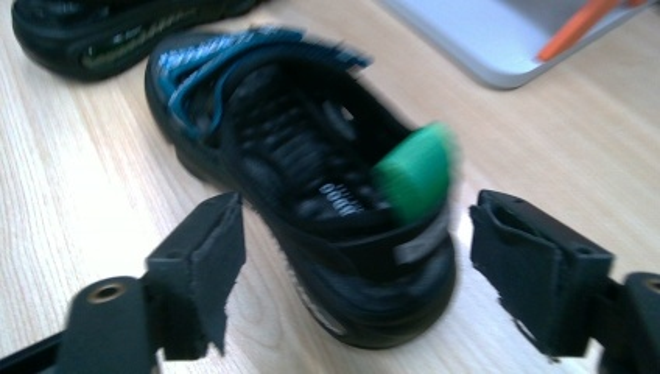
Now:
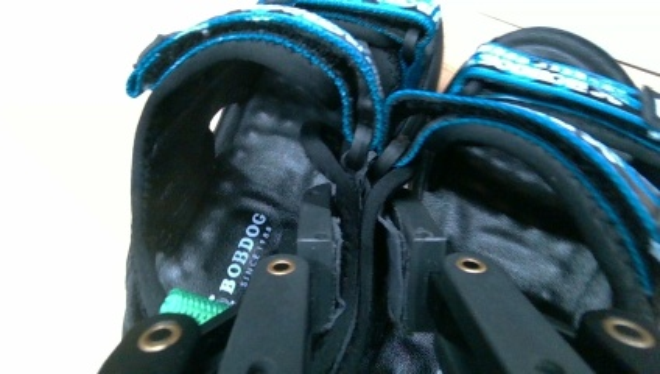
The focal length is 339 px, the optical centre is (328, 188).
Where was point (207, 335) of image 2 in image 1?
on the gripper
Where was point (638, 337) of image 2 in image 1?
on the gripper
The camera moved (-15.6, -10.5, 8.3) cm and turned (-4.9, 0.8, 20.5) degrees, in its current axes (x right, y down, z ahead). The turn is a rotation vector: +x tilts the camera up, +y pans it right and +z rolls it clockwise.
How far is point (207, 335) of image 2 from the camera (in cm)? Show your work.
Same point in image 1: it moves with the camera, so can't triangulate
Depth by eye ≈ 6.1 cm
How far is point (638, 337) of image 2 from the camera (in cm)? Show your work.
Same point in image 1: it moves with the camera, so can't triangulate
Depth by eye ≈ 5.4 cm
